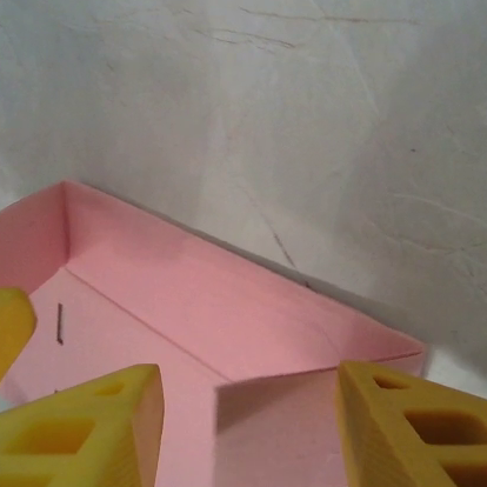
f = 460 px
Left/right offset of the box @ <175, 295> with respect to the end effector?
left 2.2 centimeters

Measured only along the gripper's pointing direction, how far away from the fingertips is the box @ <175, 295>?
around 5.4 centimeters

